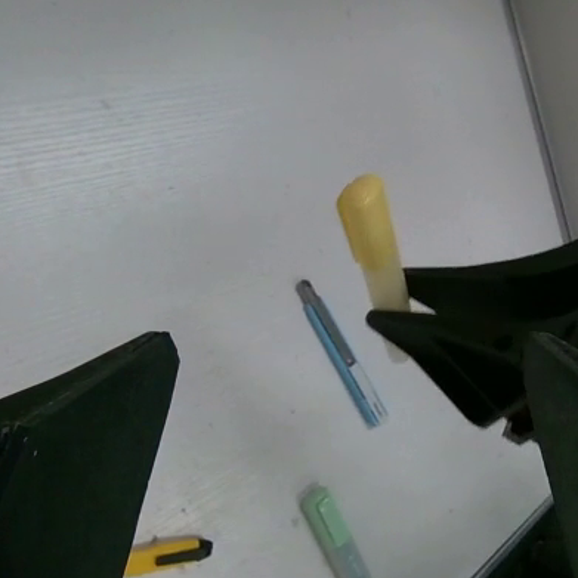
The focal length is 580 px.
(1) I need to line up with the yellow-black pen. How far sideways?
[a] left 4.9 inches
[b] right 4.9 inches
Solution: [a] left 4.9 inches
